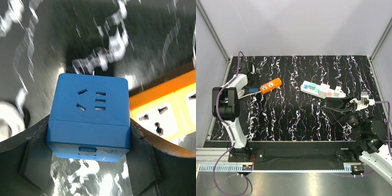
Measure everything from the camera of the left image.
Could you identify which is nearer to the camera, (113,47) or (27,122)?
(113,47)

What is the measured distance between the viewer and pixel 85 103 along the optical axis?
0.12 metres

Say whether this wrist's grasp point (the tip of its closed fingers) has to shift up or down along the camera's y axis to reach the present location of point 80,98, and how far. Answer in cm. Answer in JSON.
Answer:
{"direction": "up", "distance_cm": 2.0}

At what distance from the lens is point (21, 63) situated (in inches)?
6.52

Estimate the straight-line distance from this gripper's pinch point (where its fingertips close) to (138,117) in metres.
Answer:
0.05

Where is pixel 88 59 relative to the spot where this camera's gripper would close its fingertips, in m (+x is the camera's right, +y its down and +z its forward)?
(-0.003, -0.061, 0.018)

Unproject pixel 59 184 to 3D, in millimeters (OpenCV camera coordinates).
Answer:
(-54, 120, 216)

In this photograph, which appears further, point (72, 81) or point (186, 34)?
point (186, 34)

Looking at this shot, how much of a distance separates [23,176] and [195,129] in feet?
0.52

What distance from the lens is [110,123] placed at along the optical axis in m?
0.11

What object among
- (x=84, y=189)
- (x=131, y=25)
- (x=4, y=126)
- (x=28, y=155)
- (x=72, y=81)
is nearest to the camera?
(x=28, y=155)

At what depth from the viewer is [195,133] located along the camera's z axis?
198 millimetres

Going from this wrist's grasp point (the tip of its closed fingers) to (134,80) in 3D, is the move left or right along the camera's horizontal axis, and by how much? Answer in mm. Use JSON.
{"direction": "right", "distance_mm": 47}

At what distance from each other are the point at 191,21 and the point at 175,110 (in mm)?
89

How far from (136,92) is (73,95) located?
3.33 inches

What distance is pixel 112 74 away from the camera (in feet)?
0.56

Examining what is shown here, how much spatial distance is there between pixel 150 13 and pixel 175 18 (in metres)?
0.03

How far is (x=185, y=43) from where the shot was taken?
165 millimetres

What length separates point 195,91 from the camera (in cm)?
15.3

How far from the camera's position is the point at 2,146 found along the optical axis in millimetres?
73

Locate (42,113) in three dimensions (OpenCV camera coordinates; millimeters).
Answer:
(-66, 18, 183)

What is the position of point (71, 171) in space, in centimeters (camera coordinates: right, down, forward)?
(-3.6, 9.8, 21.0)

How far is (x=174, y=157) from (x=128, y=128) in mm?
55

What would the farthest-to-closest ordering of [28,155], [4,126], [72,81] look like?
[4,126] > [72,81] > [28,155]

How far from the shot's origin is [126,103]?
0.398 feet

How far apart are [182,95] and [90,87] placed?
91 mm

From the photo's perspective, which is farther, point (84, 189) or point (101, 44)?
point (84, 189)
